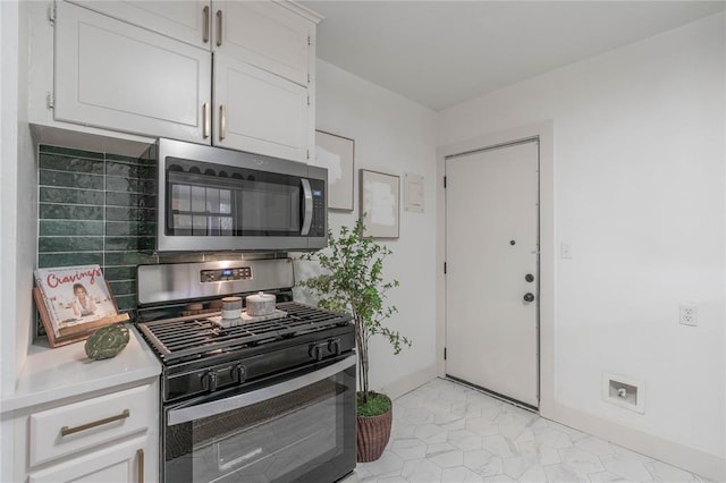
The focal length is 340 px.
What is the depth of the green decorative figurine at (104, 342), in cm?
113.9
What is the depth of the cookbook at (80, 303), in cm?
132.9
